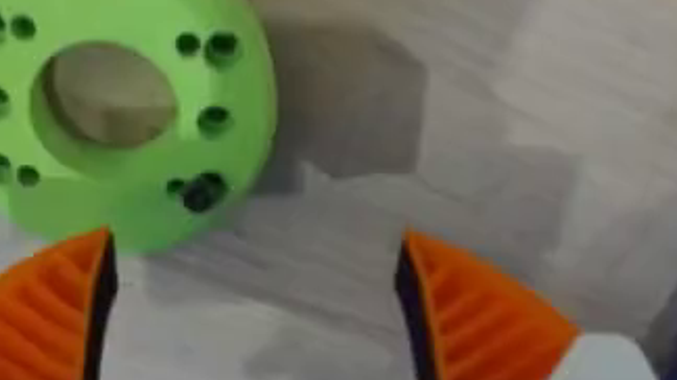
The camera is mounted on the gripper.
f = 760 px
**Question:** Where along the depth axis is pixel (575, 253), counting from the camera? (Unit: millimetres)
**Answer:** 257mm, roughly.

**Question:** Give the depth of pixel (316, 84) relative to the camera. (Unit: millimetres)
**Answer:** Estimated at 217mm.

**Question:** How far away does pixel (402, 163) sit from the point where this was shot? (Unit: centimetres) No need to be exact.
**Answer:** I'd estimate 23cm.

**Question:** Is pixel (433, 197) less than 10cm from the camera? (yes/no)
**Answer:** No

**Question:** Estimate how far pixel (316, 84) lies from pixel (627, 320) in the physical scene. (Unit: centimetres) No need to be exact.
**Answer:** Straight line: 14cm.

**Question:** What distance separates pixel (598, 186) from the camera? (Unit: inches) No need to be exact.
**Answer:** Maybe 10in.

